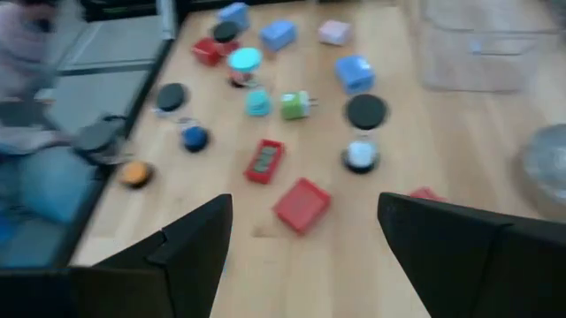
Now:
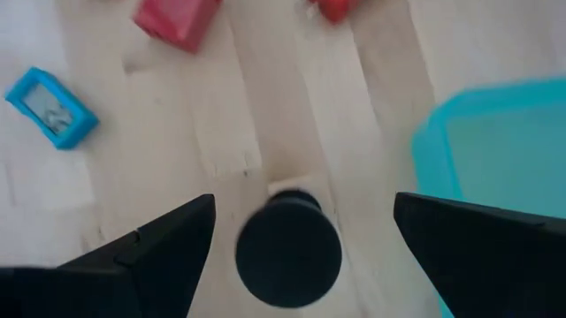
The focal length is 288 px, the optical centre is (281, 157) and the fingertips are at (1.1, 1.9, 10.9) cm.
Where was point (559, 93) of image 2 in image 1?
out of view
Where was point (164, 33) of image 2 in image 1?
[291, 221]
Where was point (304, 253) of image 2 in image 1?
out of view
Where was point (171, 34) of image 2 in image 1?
[294, 223]
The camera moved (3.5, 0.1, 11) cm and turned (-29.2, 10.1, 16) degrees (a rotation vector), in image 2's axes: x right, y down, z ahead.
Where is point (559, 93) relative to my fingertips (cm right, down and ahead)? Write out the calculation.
Same point in image 1: out of view, so can't triangulate
Depth ≈ 21.1 cm
Right of the camera ≈ 20.6 cm
Down from the camera ≈ -4.8 cm
Offset = (right, down, depth) - fingertips = (20.6, -4.8, 21.1) - (1.1, 1.9, 10.9) = (19.5, -6.7, 10.2) cm
Between the fingers? no
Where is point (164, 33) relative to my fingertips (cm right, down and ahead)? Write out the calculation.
Same point in image 1: (291, 221)
Lens distortion: small
Corrected for the turn = (291, 221) rotated by (29.2, -10.1, -16) degrees = (236, 74)
Shift in x = 236 - 164 = 72 px
Pixels from centre = 236 - 281 = -45 px
Depth = (focal length × move right - pixels from centre × move ahead) / shift = (288 × 3.5 - (-45) × 11) / 72 = (1008 - (-495)) / 72 = 1503 / 72 = 20.9 cm
Right of the camera ≈ -8.6 cm
Down from the camera ≈ -9.1 cm
Offset = (right, down, depth) - fingertips = (-8.6, -9.1, 20.9) - (1.1, 1.9, 10.9) = (-9.7, -11.0, 10.0) cm
Between the fingers? no
